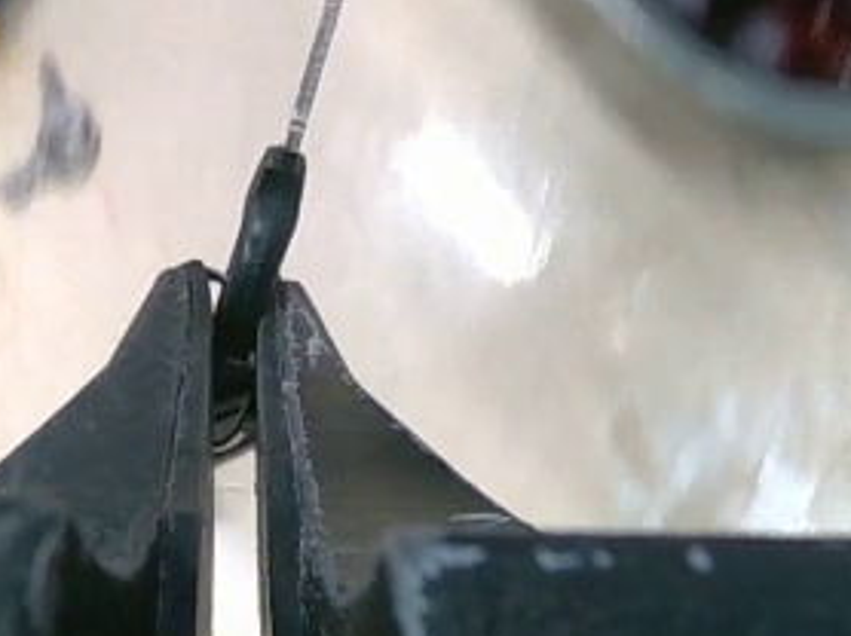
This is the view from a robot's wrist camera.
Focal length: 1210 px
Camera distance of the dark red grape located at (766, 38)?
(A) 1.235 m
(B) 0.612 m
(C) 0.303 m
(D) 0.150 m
C
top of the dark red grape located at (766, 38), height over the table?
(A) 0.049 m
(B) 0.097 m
A
